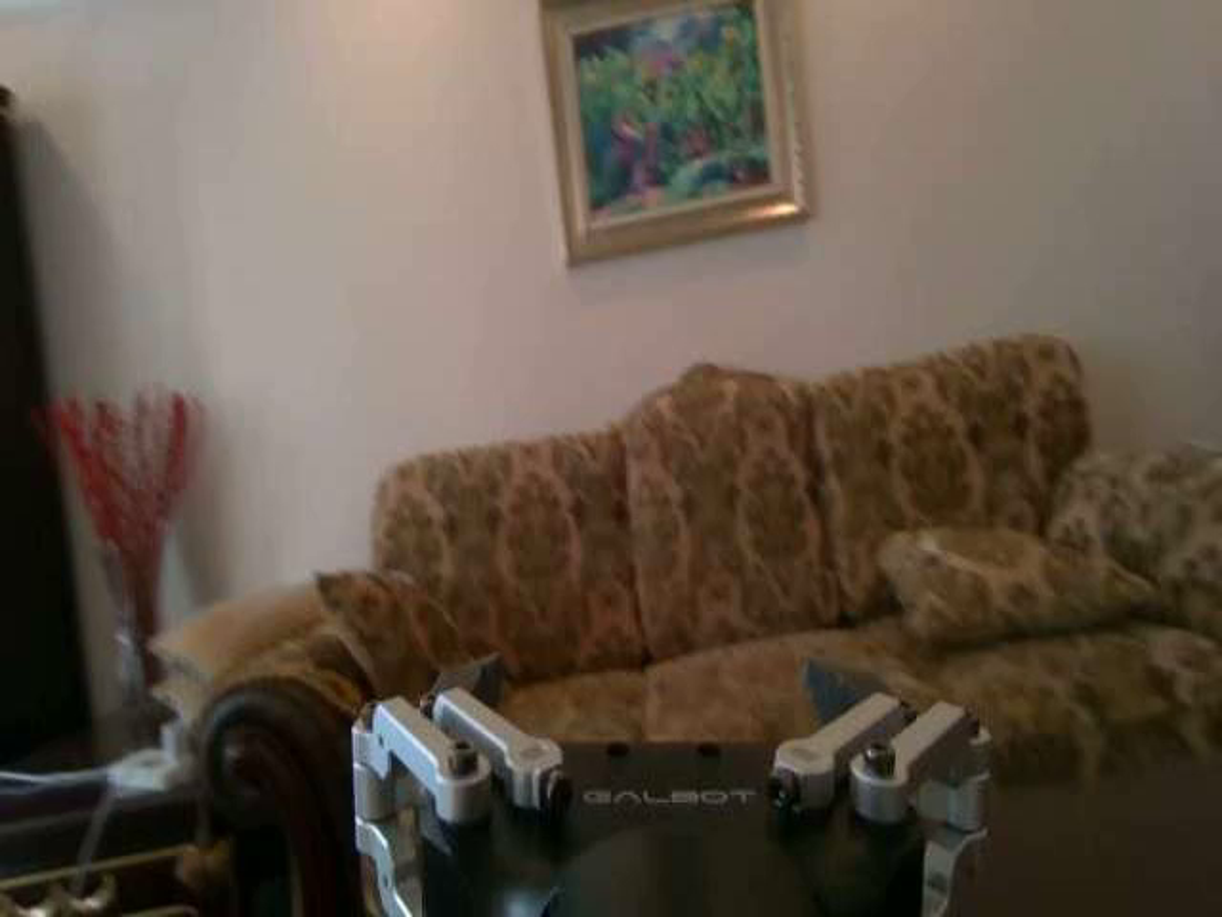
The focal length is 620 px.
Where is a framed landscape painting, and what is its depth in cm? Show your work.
Position in the image: (676, 94)
Edges: (555, 131), (801, 111)
Apparent size = √((801 - 555)² + (131 - 111)²) = 247 px
Actual size ≈ 78.8 cm
Depth = focal length × actual size / apparent size = 620 × 78.8 / 247 = 197.8 cm
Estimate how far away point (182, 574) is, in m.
2.08
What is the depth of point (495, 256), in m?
2.02
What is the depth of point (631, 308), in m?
2.01
